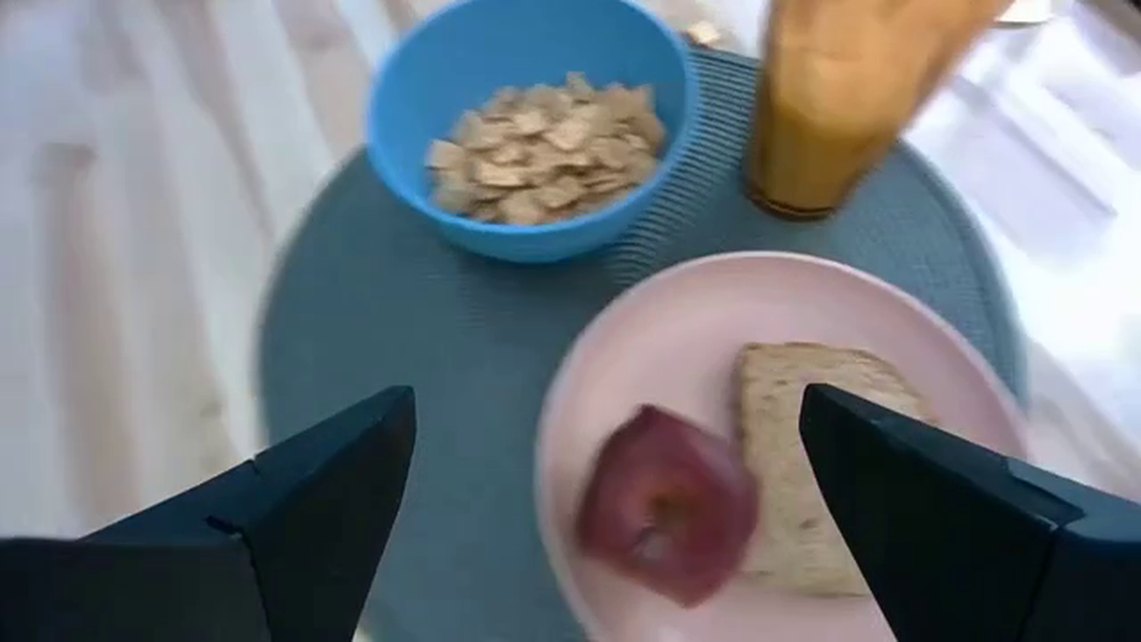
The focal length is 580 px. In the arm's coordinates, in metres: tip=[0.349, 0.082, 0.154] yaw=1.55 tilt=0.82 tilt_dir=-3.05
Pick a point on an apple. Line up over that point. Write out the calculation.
Apple: pixel (667, 509)
Where the gripper would land: (637, 490)
Gap right in the image ≈ 0.009 m
Gap up in the image ≈ -0.005 m
Image right, in the arm's axes = (cos(yaw), sin(yaw)) = (cos(1.55), sin(1.55)) = (0.021, 1.000)
Image up, in the arm's axes = (-sin(yaw), cos(yaw)) = (-1.000, 0.021)
Move = gap right × image right + gap up × image up = 0.009 × (0.021, 1.000) + (-0.005) × (-1.000, 0.021) = (0.005, 0.009) m
Target = tip + move = (0.349, 0.082) + (0.005, 0.009) = (0.354, 0.091) m
Distance to move = √(0.005² + 0.009²) = 0.010 m
Lined up before the move (within 0.02 m)? 0.010 < 0.02, so yes
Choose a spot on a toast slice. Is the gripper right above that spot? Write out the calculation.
Toast slice: pixel (797, 551)
Where the gripper would land: (637, 490)
Gap right in the image ≈ 0.060 m
Gap up in the image ≈ -0.015 m
Image right, in the arm's axes = (cos(yaw), sin(yaw)) = (cos(1.55), sin(1.55)) = (0.021, 1.000)
Image up, in the arm's axes = (-sin(yaw), cos(yaw)) = (-1.000, 0.021)
Move = gap right × image right + gap up × image up = 0.060 × (0.021, 1.000) + (-0.015) × (-1.000, 0.021) = (0.016, 0.060) m
Target = tip + move = (0.349, 0.082) + (0.016, 0.060) = (0.365, 0.142) m
Distance to move = √(0.016² + 0.060²) = 0.062 m
Lined up (within 0.02 m)? 0.062 ≥ 0.02, so no
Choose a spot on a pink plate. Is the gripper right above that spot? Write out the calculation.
Pink plate: pixel (651, 355)
Where the gripper would land: (637, 490)
Gap right in the image ≈ 0.010 m
Gap up in the image ≈ 0.072 m
Image right, in the arm's axes = (cos(yaw), sin(yaw)) = (cos(1.55), sin(1.55)) = (0.021, 1.000)
Image up, in the arm's axes = (-sin(yaw), cos(yaw)) = (-1.000, 0.021)
Move = gap right × image right + gap up × image up = 0.010 × (0.021, 1.000) + 0.072 × (-1.000, 0.021) = (-0.072, 0.012) m
Target = tip + move = (0.349, 0.082) + (-0.072, 0.012) = (0.277, 0.094) m
Distance to move = √((-0.072)² + 0.012²) = 0.073 m
Lined up (within 0.02 m)? 0.073 ≥ 0.02, so no
